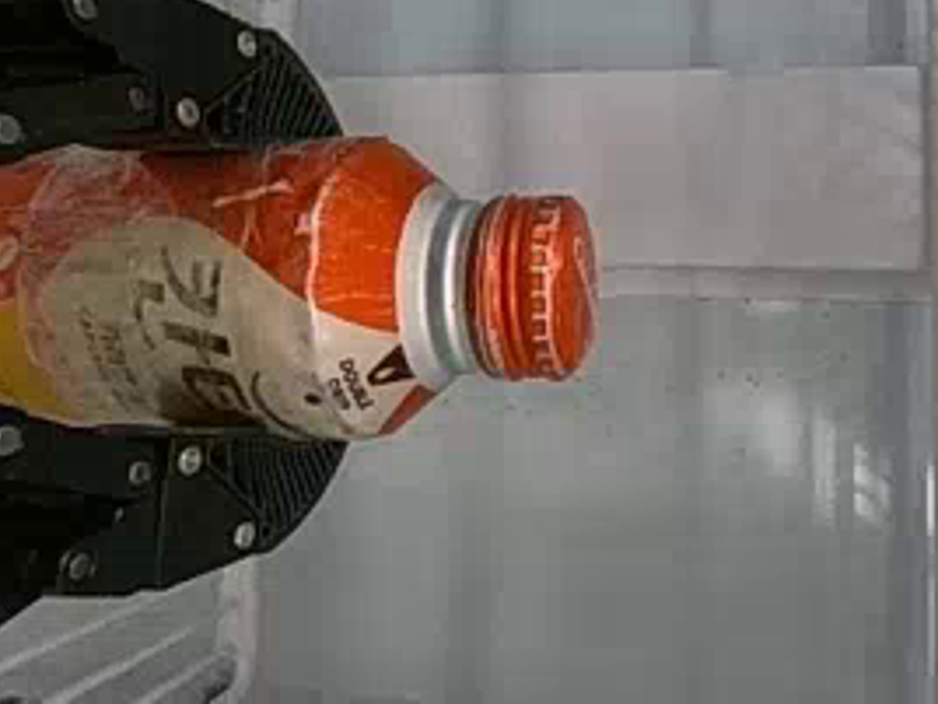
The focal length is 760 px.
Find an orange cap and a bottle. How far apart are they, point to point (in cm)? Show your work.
Orange cap: pixel (533, 274), depth: about 12.7 cm
Bottle: pixel (278, 288), depth: about 12.7 cm
Offset across the image: about 4.3 cm
Depth offset = 12.7 - 12.7 = 0.0 cm
Straight-line distance = sqrt(offset across the image^2 + depth offset^2) = sqrt(4.3^2 + 0.0^2) = 4.3 cm
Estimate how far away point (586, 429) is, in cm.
32.4
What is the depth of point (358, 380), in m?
0.13
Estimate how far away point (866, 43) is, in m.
0.33
